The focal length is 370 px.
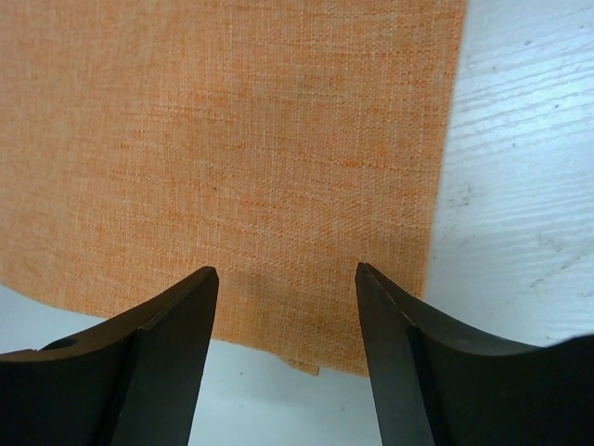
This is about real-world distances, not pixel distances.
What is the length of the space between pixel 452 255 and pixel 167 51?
192mm

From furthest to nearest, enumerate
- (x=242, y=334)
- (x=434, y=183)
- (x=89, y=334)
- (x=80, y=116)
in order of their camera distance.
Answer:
(x=80, y=116) > (x=242, y=334) > (x=434, y=183) > (x=89, y=334)

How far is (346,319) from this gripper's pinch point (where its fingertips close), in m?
0.05

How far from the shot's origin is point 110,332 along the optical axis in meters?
0.08

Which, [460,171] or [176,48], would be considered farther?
[176,48]

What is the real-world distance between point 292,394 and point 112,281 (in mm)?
141

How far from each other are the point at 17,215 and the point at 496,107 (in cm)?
33.9

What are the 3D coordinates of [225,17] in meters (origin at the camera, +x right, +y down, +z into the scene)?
(-0.039, -0.111, 0.193)

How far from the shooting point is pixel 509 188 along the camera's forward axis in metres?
0.15

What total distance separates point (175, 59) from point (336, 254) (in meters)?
0.14

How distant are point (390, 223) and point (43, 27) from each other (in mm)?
280

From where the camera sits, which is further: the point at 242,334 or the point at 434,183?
the point at 242,334

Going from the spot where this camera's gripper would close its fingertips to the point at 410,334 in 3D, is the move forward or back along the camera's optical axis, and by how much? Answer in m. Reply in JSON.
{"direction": "back", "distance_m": 0.070}

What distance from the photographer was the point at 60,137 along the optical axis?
26.1 cm

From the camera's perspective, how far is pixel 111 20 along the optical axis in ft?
0.76

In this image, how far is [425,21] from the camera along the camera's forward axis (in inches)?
5.98

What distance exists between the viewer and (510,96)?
15.2cm

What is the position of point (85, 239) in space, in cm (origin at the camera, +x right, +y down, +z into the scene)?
(-15.0, 1.0, 25.7)

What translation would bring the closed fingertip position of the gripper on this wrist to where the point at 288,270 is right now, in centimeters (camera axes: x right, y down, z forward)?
(0.0, 0.4, 4.0)

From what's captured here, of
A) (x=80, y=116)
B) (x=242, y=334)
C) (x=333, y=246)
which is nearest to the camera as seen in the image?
(x=333, y=246)

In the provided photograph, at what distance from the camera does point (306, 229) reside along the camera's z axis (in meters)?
0.18

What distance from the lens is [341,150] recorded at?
0.17 metres

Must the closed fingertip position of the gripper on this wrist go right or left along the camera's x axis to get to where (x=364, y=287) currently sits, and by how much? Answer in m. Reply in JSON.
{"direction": "right", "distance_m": 0.029}

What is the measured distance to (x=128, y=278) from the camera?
0.785 feet

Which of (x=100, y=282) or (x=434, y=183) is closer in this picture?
(x=434, y=183)

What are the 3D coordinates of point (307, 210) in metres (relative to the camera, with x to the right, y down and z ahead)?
(0.004, -0.008, 0.181)

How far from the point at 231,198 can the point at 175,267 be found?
0.06 metres
